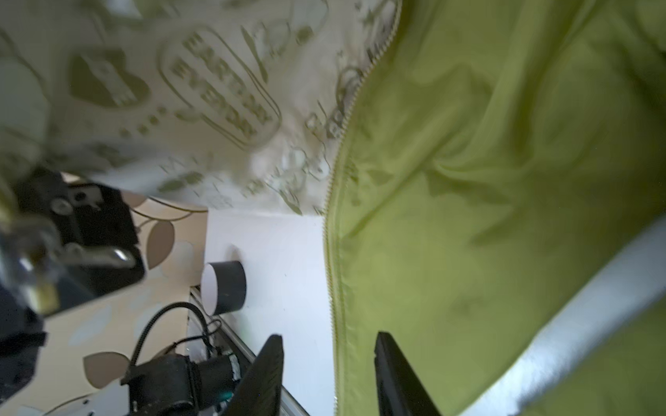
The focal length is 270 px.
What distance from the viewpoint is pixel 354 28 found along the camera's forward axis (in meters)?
0.170

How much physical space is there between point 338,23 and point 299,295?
0.943ft

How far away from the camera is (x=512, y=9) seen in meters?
0.148

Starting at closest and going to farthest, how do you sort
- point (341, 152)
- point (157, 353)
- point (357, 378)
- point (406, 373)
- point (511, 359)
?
point (406, 373) < point (511, 359) < point (341, 152) < point (357, 378) < point (157, 353)

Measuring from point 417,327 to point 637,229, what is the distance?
13.3 centimetres

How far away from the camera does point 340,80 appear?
186 mm

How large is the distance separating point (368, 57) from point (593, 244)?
0.551 ft

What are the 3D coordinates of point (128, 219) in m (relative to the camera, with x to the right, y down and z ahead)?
(-0.131, 0.006, 0.166)

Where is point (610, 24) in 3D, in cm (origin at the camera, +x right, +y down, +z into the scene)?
(12.6, -7.8, 11.9)

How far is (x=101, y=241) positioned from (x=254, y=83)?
0.408ft

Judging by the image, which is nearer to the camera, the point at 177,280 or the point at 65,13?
the point at 65,13

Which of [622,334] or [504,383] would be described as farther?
[504,383]

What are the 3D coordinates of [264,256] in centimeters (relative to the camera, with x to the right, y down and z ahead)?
(-10.7, 7.1, 41.7)

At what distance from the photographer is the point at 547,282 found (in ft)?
0.482

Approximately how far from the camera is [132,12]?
94mm

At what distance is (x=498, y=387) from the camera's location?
7.12 inches

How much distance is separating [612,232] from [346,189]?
6.31 inches

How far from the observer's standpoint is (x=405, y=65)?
0.198m

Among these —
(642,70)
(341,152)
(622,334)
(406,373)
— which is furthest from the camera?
(341,152)

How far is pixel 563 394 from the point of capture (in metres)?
0.144

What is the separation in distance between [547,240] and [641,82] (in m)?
0.077

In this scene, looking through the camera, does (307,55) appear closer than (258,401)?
No

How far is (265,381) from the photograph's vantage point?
7.8 cm
